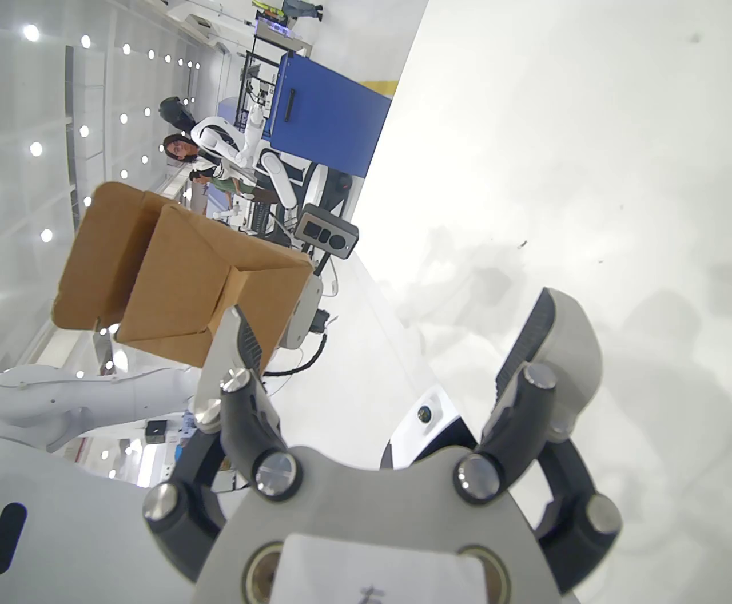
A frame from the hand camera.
Which is nearer in depth, the spot at <433, 277> or the carton near <172, 280>? Reply in plain English. It may not be in the frame, in which case answer "not visible".

Between the spot at <433, 277> and the carton near <172, 280>, the lens is nearest to the carton near <172, 280>.

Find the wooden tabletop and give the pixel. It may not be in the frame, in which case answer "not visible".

not visible

